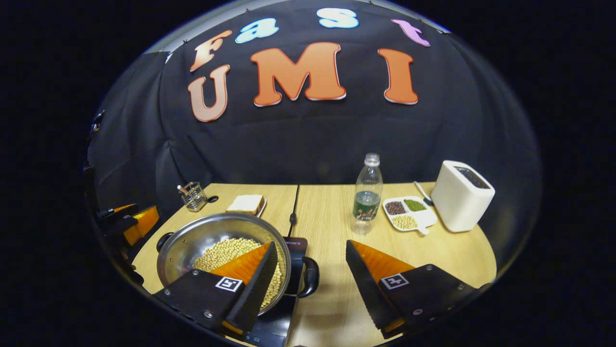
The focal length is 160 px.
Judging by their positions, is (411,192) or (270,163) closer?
(411,192)

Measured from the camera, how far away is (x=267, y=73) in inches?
17.59

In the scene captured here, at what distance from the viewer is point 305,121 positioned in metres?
0.561

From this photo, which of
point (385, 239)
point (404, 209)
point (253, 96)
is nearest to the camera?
point (385, 239)

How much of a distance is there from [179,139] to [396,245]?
3.316ft

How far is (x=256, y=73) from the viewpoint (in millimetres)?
443

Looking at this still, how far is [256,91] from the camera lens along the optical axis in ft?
1.598

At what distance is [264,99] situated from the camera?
50.5 centimetres

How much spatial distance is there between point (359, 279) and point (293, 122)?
585mm

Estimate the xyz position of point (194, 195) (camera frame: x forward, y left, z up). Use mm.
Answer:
(477, 446, -80)

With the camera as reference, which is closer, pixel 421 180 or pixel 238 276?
pixel 238 276

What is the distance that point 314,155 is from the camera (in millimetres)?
634

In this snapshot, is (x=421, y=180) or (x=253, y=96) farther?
(x=421, y=180)

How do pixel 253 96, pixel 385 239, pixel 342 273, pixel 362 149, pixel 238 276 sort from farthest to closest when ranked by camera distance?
pixel 362 149 > pixel 253 96 > pixel 385 239 > pixel 342 273 > pixel 238 276

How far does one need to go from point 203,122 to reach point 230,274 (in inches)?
28.98

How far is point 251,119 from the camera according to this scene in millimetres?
550

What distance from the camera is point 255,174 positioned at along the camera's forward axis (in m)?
0.693

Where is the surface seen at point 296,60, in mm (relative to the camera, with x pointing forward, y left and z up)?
(417, 48, 495)

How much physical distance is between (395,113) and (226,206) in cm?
78.6

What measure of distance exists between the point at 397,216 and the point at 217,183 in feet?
2.709

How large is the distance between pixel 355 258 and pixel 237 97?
2.192ft

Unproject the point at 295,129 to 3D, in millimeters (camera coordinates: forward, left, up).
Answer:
(580, 52, 211)

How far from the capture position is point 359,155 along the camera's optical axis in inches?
24.45
